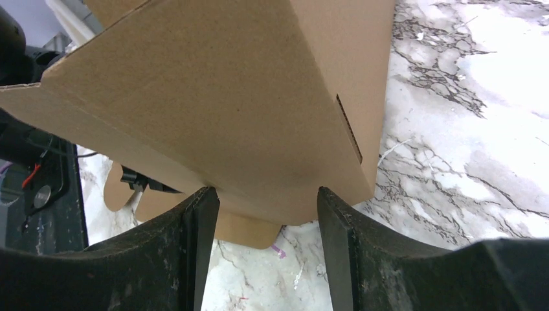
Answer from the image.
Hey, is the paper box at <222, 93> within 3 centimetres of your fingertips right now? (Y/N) N
